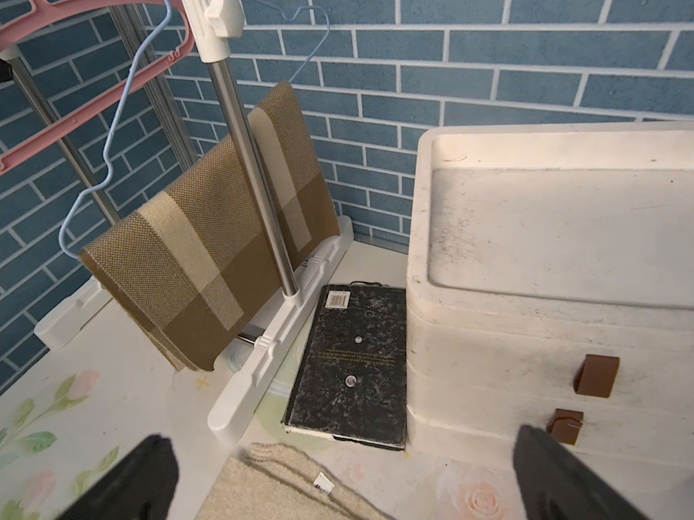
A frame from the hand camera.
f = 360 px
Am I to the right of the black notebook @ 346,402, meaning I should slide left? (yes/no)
no

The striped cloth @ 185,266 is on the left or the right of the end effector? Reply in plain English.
The answer is left.

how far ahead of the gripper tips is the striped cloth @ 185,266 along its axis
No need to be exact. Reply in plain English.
Around 26 centimetres forward.

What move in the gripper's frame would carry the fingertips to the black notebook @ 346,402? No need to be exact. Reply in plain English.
You'd move 1 centimetre right, 29 centimetres down and 26 centimetres forward.

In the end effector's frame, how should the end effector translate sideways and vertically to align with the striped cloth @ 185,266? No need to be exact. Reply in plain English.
In the end effector's frame, pointing the fingers straight at the striped cloth @ 185,266 calls for a shift of 16 centimetres left and 10 centimetres down.

